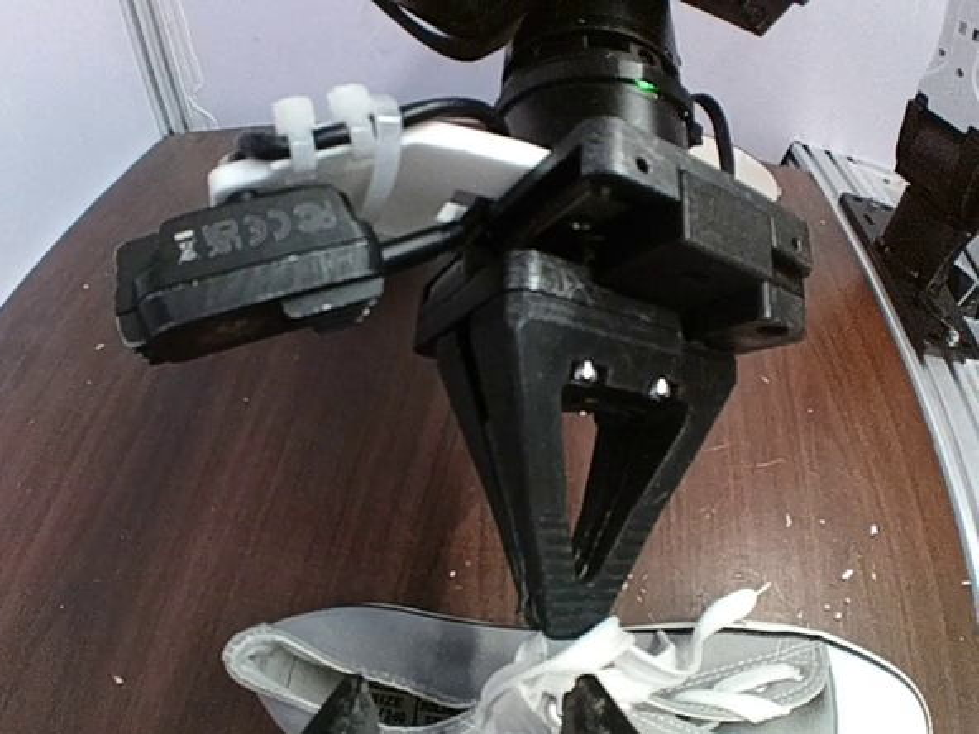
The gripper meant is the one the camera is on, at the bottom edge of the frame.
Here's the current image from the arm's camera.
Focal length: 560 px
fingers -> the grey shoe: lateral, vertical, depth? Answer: 89 millimetres to the right; 57 millimetres down; 31 millimetres forward.
